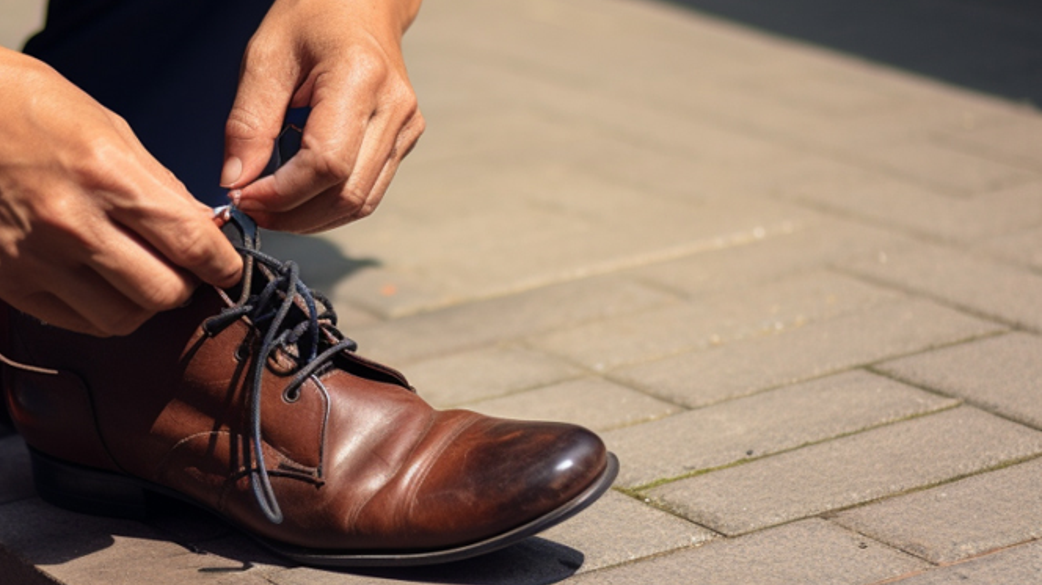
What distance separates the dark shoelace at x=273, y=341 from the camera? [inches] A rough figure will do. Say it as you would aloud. forty inches
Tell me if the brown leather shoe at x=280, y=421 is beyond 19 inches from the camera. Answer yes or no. yes
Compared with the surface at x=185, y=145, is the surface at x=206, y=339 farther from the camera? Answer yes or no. no
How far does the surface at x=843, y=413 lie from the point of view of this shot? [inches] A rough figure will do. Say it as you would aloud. forty-six inches
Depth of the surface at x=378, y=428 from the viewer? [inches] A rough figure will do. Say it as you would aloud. forty-one inches
